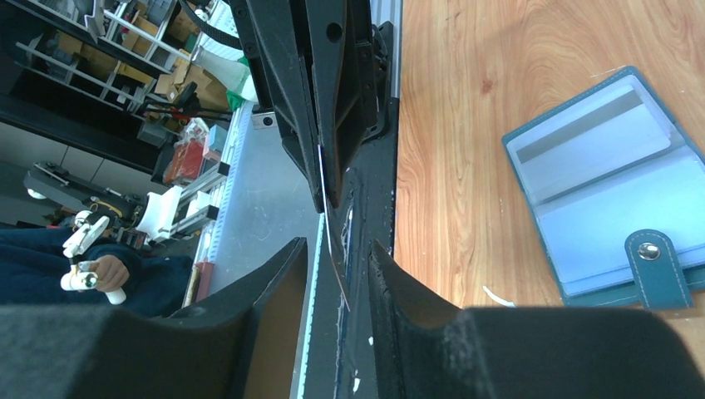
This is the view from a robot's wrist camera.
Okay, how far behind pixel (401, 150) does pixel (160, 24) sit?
3.511 meters
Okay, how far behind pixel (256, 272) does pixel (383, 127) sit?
0.346 meters
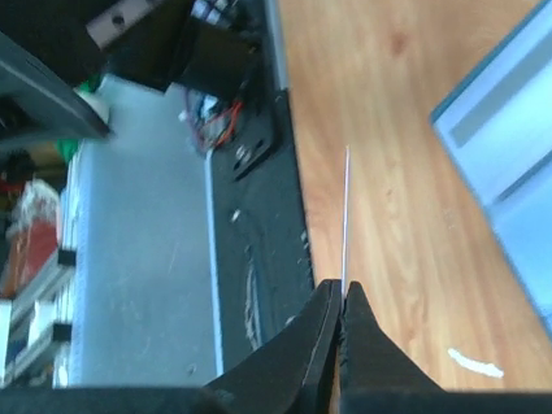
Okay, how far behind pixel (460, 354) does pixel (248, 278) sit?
0.176 meters
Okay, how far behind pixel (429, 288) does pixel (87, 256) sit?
0.509 meters
